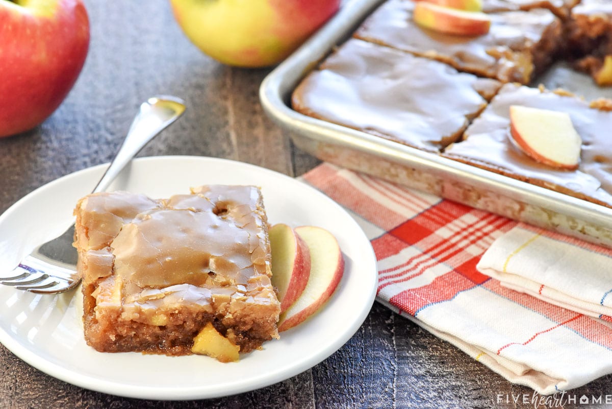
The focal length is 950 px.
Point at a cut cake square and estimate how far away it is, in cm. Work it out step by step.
Location: (392, 95)
Edges: (301, 82), (483, 106)
Apparent size = sqrt((483 - 301)**2 + (106 - 82)**2) = 184 px
True size ~ 8.7 cm
Distance from the camera = focal length * true size / apparent size = 950 * 8.7 / 184 = 44.9 cm
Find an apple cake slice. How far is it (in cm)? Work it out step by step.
Location: (175, 270)
Edges: (77, 268), (270, 270)
Apparent size = sqrt((270 - 77)**2 + (270 - 268)**2) = 193 px
True size ~ 7.0 cm
Distance from the camera = focal length * true size / apparent size = 950 * 7.0 / 193 = 34.5 cm
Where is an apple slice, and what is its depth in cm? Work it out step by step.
Location: (319, 274)
Edges: (293, 326), (328, 232)
Apparent size = sqrt((328 - 293)**2 + (326 - 232)**2) = 100 px
True size ~ 3.9 cm
Distance from the camera = focal length * true size / apparent size = 950 * 3.9 / 100 = 37.0 cm
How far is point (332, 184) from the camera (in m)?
0.442
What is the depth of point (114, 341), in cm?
33.6
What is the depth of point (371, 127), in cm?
42.9
